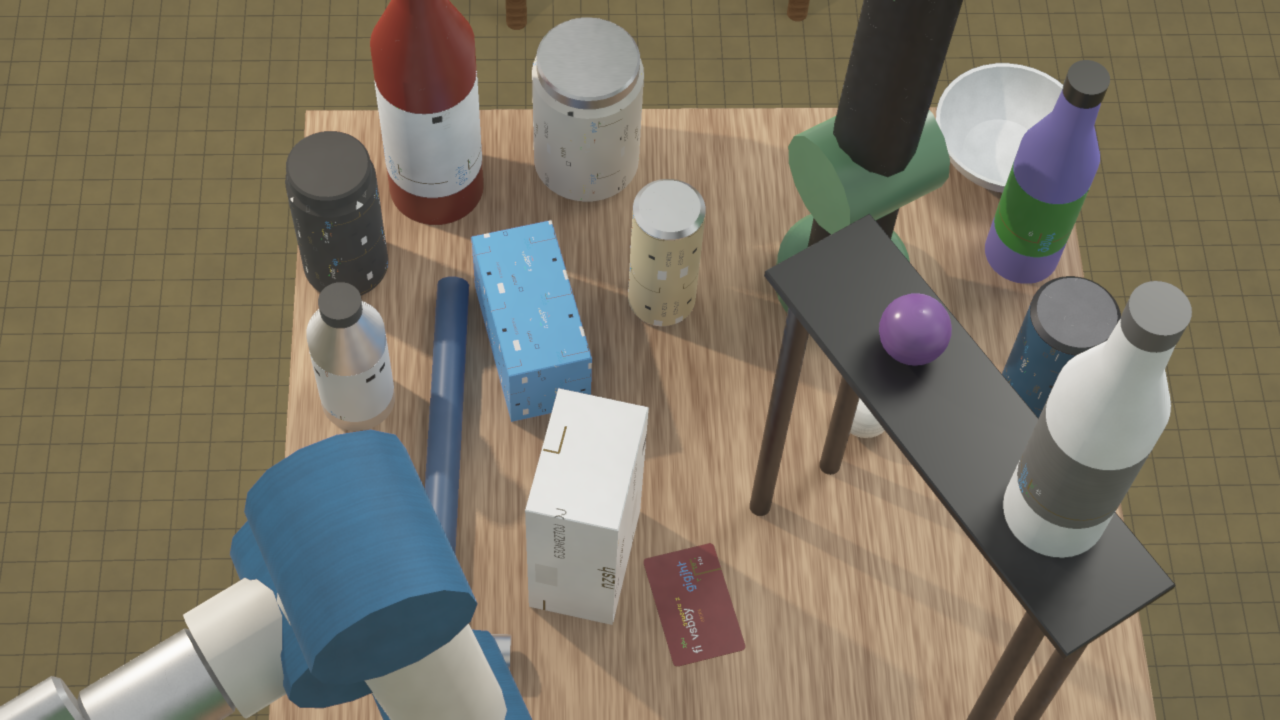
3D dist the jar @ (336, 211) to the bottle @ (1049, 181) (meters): 0.52
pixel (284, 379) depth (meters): 2.39
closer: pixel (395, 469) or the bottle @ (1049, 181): pixel (395, 469)
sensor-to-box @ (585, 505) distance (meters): 1.29
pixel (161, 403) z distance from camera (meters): 2.37
